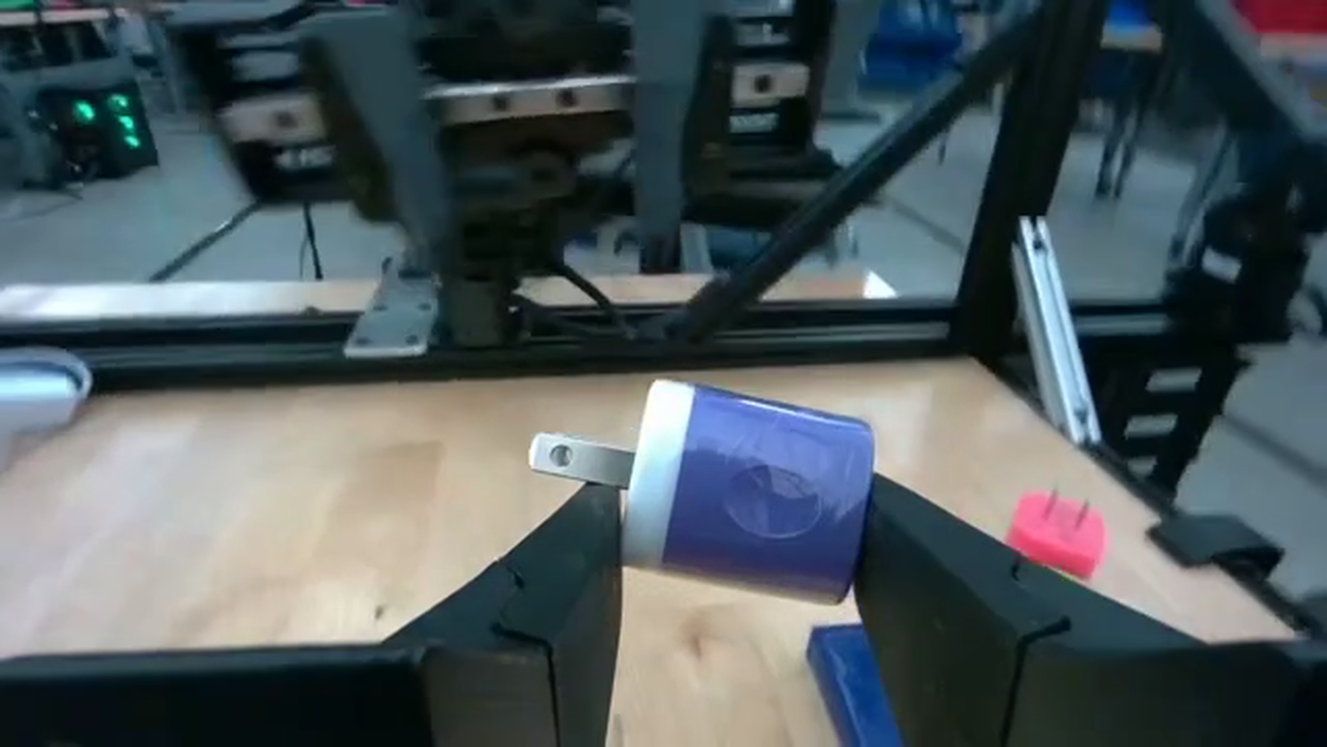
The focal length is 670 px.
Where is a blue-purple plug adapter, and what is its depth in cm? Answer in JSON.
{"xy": [751, 494], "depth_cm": 9.7}
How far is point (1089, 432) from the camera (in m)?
0.408
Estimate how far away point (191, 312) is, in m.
0.485
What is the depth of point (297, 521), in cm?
31.7
